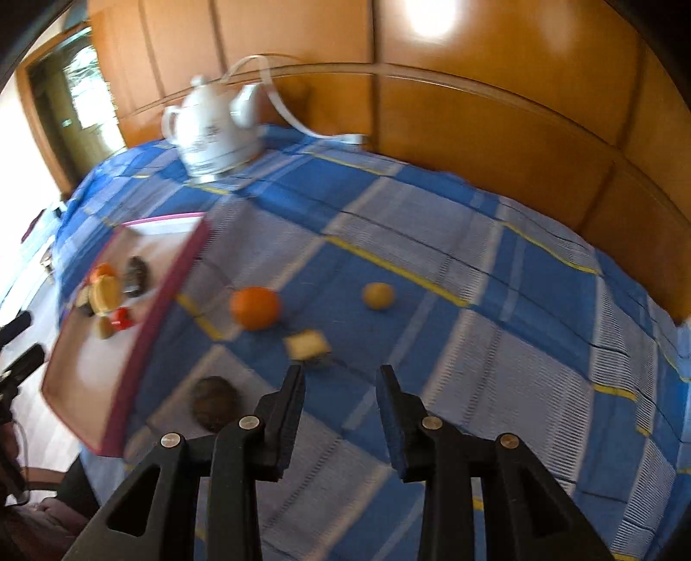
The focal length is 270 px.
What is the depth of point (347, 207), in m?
0.316
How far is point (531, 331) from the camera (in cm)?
21.0
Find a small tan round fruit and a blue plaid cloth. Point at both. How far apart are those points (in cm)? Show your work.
Small tan round fruit: pixel (378, 294), depth ≈ 22.9 cm
Blue plaid cloth: pixel (517, 328), depth ≈ 21.4 cm
Gap in the image plane ≈ 14.2 cm
Depth gap = 22.9 - 21.4 = 1.5 cm
Total distance = √(gap in the image plane² + depth gap²) = √(14.2² + 1.5²) = 14.3 cm
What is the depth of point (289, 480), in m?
0.159
